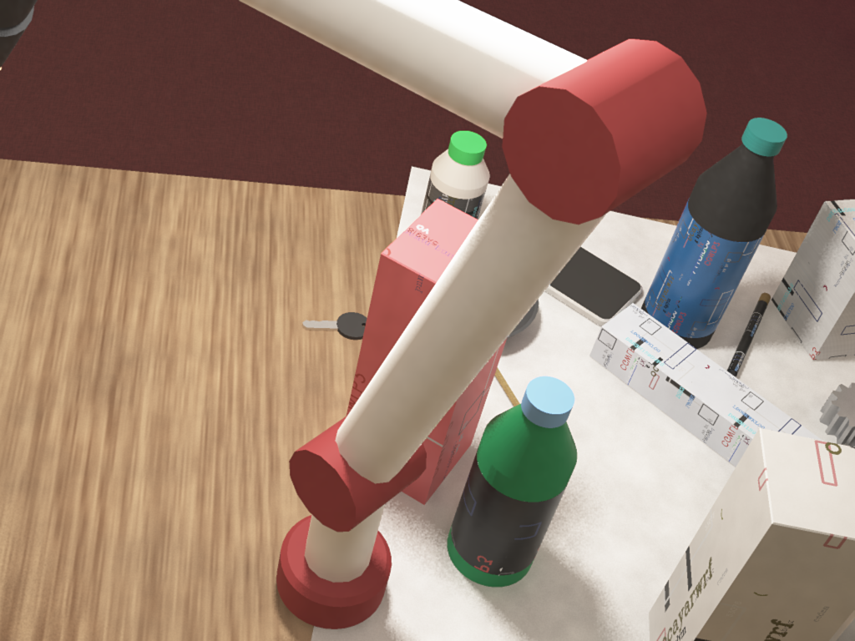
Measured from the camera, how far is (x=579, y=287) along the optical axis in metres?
1.029

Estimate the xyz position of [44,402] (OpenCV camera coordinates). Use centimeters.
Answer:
(-27.2, 5.8, 84.8)

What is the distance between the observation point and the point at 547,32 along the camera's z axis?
2.953 metres

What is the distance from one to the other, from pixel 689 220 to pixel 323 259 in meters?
0.303

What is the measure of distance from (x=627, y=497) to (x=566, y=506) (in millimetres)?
50

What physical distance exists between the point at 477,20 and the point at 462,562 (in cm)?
43.0

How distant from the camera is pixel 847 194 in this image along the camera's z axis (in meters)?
2.702

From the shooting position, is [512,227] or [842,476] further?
[842,476]

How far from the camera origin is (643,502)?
2.903 feet

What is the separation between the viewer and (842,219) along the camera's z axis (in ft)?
3.220

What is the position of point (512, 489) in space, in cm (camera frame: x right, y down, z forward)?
(5.2, 10.4, 73.5)

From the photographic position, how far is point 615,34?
3009mm

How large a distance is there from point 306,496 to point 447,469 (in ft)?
0.603

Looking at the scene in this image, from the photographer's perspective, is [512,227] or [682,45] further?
[682,45]

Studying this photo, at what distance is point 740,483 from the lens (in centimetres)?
68.9

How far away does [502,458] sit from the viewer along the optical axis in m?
0.731
